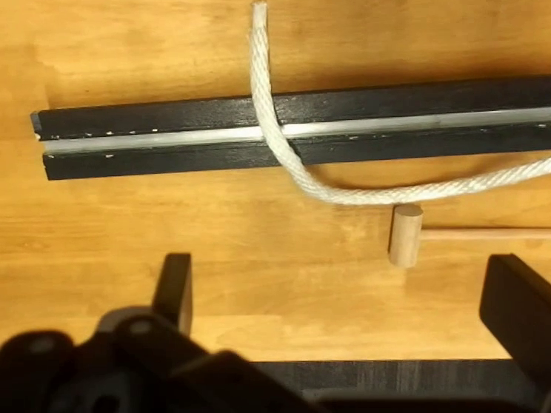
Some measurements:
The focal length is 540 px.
the surface at (438, 44) observed depth: 21 inches
the surface at (309, 100)/the surface at (12, 185) farther from lens: The surface at (12, 185)
the surface at (521, 126) distance from viewpoint: 20 inches
the surface at (158, 101) compared to the surface at (504, 344), nearer: The surface at (504, 344)
the surface at (278, 48) depth from viewpoint: 21 inches
distance between the surface at (278, 48) and the surface at (12, 185): 13 inches
